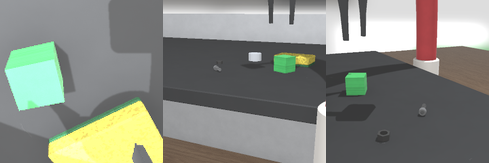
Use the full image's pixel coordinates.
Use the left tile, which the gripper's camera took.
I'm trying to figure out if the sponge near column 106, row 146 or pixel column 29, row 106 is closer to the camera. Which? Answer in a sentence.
Measured from the camera, the closer of the sponge near column 106, row 146 and pixel column 29, row 106 is pixel column 29, row 106.
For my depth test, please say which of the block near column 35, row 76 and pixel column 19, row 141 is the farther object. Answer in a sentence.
Ranking the block near column 35, row 76 and pixel column 19, row 141 by depth, the farther comes out as pixel column 19, row 141.
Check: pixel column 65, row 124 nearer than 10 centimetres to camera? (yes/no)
no
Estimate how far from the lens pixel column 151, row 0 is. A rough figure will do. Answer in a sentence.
Along the camera's viewing axis, pixel column 151, row 0 is 22 centimetres out.
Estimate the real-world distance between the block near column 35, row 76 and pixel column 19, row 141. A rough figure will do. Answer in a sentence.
A string stretched from the block near column 35, row 76 to pixel column 19, row 141 would measure 11 centimetres.
